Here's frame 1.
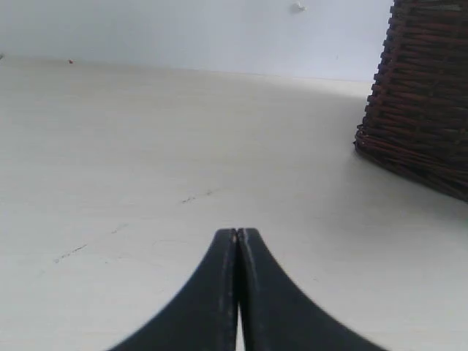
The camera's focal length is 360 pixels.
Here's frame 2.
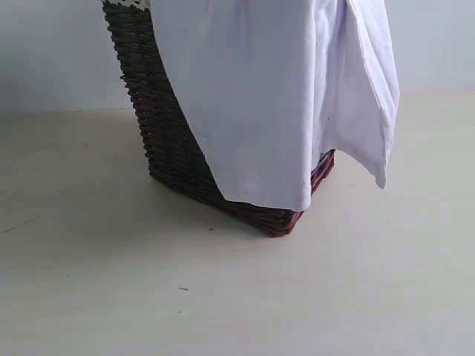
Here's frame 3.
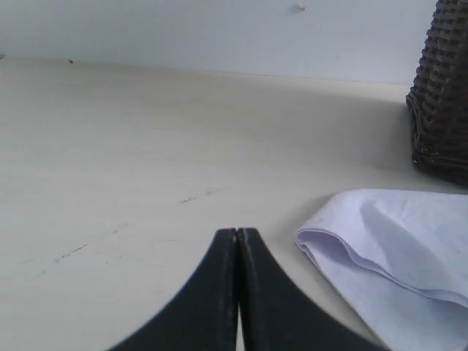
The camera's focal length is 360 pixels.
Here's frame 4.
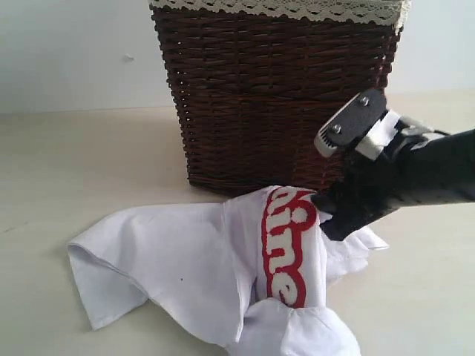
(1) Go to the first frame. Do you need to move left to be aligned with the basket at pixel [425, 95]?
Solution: no
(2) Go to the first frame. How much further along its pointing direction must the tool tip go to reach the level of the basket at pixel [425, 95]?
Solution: roughly 31.8 centimetres
